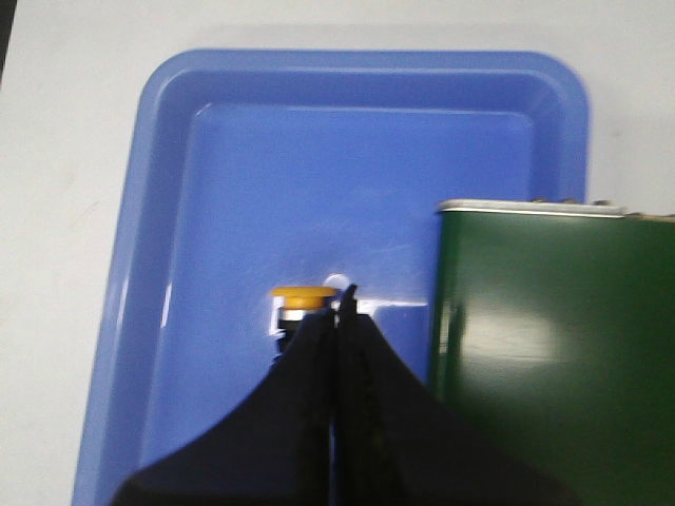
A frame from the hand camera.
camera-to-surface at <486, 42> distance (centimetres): 32.1
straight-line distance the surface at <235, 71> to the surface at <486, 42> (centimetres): 15.4
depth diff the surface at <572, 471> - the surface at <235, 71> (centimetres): -9.0
